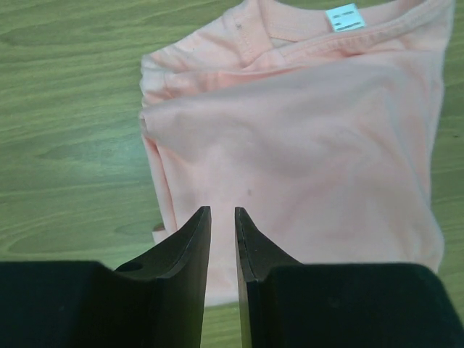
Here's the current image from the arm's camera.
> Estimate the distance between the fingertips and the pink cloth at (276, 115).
~4.0 inches
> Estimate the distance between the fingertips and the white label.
~7.3 inches
